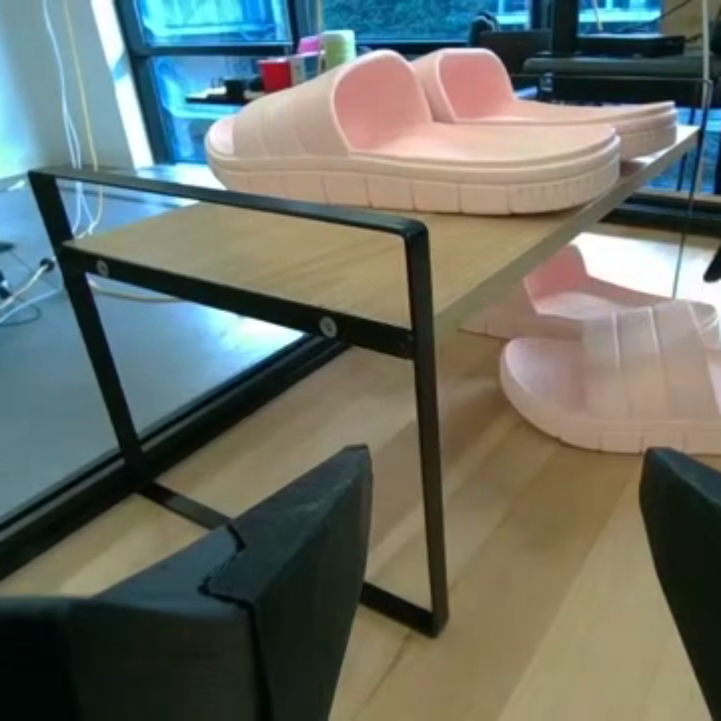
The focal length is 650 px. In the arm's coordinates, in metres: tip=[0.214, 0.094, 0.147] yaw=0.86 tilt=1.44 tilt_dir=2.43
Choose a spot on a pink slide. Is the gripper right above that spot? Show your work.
Pink slide: at (709, 391)
Going straight down, the gripper lands: below the image
Gap right in the image ~ 0.133 m
Gap up in the image ~ 0.232 m
Image right, in the arm's axes = (cos(yaw), sin(yaw)) = (cos(0.86), sin(0.86)) = (0.652, 0.758)
Image up, in the arm's axes = (-sin(yaw), cos(yaw)) = (-0.758, 0.652)
Move = gap right * image right + gap up * image up = 0.133 * (0.652, 0.758) + 0.232 * (-0.758, 0.652) = (-0.089, 0.252) m
Goal = tip + move = (0.214, 0.094) + (-0.089, 0.252) = (0.125, 0.346) m
Length of the move = sqrt((-0.089)**2 + 0.252**2) = 0.267 m
Lined up (within 0.02 m)? 0.267 >= 0.02, so no
